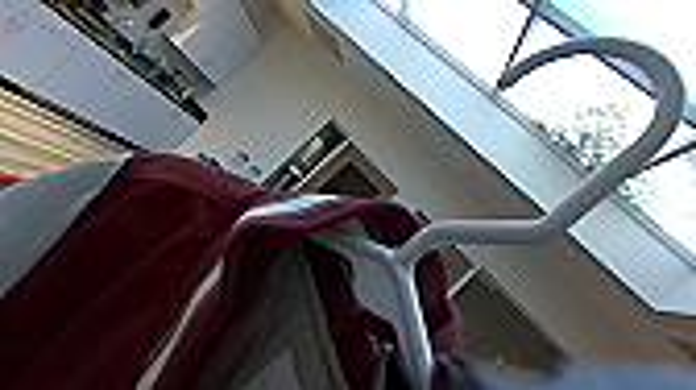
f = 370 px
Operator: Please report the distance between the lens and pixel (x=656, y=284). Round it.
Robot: 293 cm
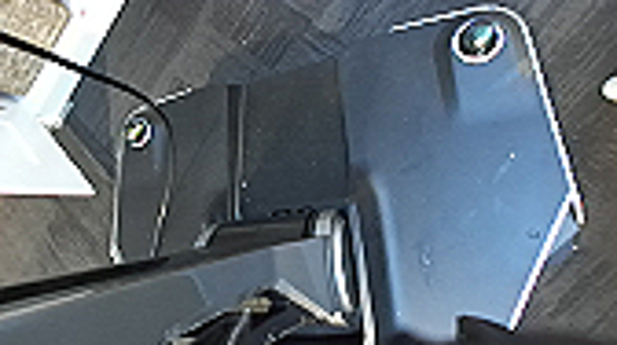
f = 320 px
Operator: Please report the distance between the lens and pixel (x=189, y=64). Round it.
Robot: 90 cm
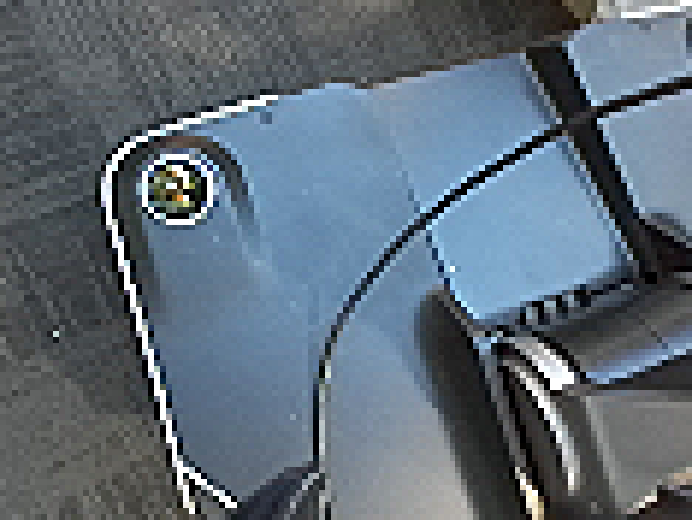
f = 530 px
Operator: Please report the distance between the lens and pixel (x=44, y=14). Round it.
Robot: 72 cm
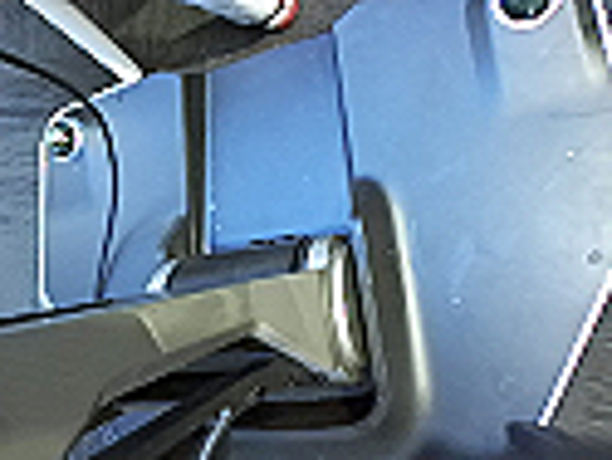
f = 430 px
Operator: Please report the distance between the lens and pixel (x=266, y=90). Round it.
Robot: 52 cm
